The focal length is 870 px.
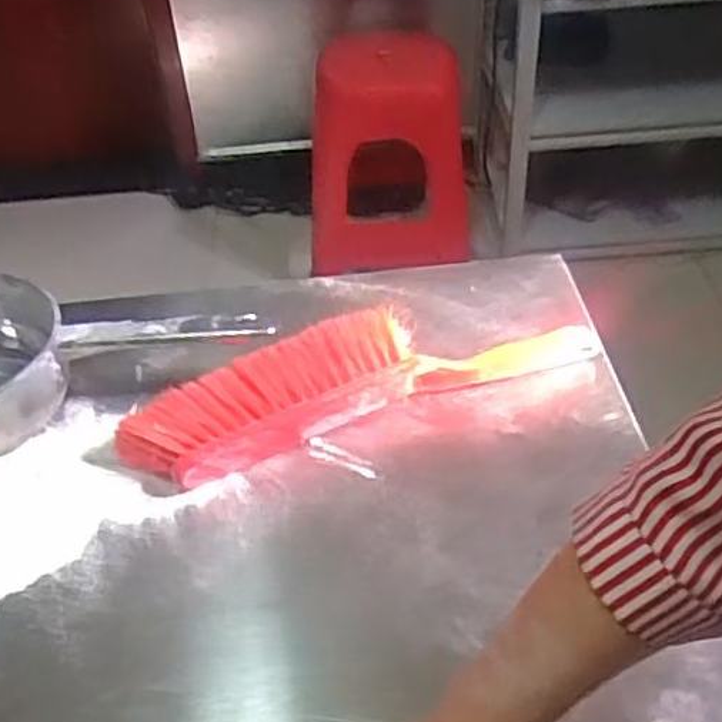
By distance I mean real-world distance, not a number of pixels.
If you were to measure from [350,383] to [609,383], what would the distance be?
22.0cm

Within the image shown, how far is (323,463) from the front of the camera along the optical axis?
68.6cm

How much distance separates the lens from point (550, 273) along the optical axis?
85.6 centimetres

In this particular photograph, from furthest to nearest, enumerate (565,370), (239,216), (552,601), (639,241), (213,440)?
1. (239,216)
2. (639,241)
3. (565,370)
4. (213,440)
5. (552,601)

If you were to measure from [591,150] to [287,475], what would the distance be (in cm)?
170.3

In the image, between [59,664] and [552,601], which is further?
[59,664]

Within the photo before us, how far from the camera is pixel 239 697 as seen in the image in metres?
0.54

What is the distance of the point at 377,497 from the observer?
2.162 ft

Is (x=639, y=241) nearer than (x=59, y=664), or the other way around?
(x=59, y=664)

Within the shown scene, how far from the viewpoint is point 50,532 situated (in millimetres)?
647

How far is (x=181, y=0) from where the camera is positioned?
242.6cm

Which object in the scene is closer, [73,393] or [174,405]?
[174,405]

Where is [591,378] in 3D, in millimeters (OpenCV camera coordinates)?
(195, 15, 740)

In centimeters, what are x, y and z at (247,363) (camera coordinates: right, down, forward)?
(-9.2, 0.2, 70.2)

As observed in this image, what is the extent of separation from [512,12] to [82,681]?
2.14 m

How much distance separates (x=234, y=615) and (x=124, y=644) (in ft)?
0.25

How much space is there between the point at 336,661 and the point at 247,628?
2.63 inches

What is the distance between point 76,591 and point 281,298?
0.35 metres

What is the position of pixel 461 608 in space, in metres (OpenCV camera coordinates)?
(0.068, 0.168, 0.585)

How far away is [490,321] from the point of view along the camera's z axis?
0.79 metres

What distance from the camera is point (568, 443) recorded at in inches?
27.20

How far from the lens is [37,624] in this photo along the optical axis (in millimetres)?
594

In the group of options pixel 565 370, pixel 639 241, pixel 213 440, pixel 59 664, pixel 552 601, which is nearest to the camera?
pixel 552 601
